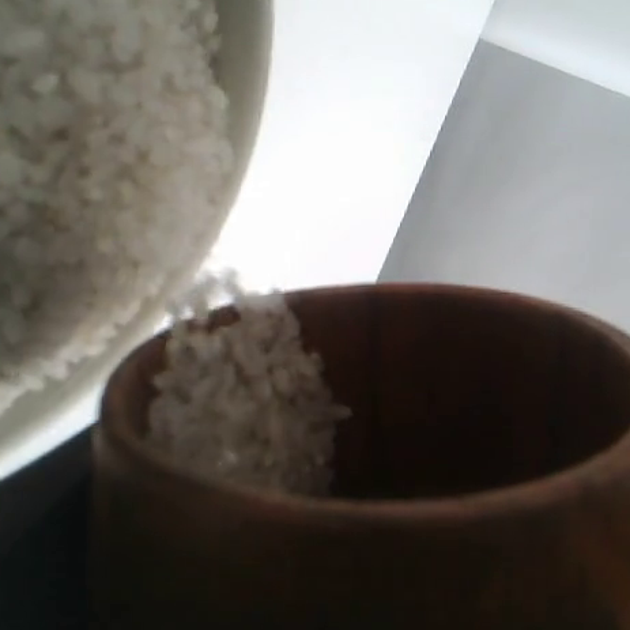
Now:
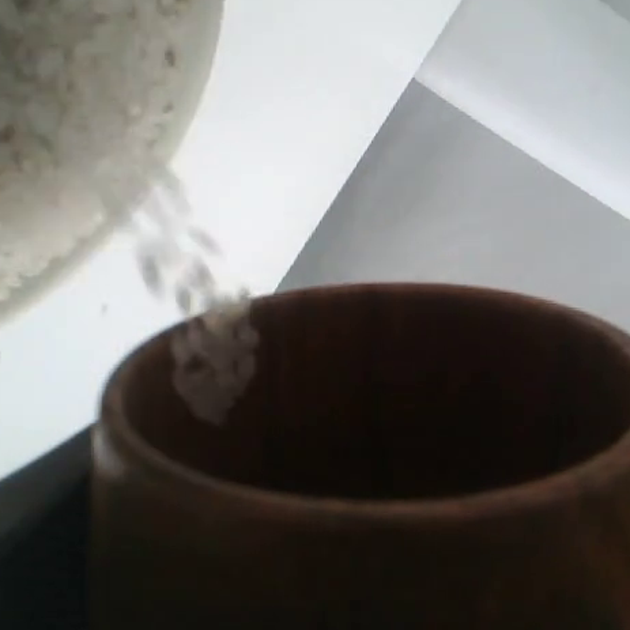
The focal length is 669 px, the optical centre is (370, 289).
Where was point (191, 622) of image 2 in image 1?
on the gripper
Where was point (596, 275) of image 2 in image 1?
out of view
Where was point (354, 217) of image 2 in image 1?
[444, 197]
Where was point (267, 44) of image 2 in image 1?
[326, 28]
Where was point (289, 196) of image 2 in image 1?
[374, 188]
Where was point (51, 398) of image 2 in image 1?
hidden
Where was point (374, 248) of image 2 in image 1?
[471, 225]
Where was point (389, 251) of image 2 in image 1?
[488, 225]
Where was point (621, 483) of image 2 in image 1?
on the gripper
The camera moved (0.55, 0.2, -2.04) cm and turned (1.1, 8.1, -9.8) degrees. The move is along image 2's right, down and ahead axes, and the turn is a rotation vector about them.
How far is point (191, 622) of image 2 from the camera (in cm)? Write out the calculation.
In image 1: it moves with the camera, so can't triangulate
Estimated depth ~ 6.8 cm
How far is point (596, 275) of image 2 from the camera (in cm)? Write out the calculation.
In image 1: out of view, so can't triangulate
Estimated depth ~ 36.5 cm
